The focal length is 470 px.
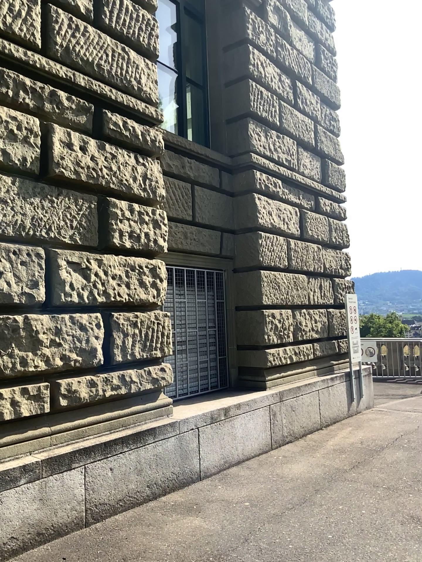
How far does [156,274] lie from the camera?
4.45 m

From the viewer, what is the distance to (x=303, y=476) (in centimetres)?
454

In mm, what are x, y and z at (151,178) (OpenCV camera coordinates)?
(-569, -947, 4559)

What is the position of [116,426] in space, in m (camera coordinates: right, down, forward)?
(-0.79, 1.27, 3.94)

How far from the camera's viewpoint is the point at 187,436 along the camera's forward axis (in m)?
4.39

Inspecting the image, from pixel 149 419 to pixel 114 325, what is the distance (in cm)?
95

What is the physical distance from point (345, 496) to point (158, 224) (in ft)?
9.72

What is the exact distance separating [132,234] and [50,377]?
145 cm

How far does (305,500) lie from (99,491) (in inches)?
67.1

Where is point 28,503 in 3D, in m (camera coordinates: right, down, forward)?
(-1.20, 1.51, 3.11)

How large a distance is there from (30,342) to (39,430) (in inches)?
25.3

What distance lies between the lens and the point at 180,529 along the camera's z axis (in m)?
3.38

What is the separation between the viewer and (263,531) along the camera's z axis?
3.34 m

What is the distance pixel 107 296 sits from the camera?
399 cm

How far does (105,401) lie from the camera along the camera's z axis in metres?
3.88

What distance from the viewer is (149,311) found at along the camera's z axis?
4.35 m

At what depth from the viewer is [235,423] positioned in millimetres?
4953
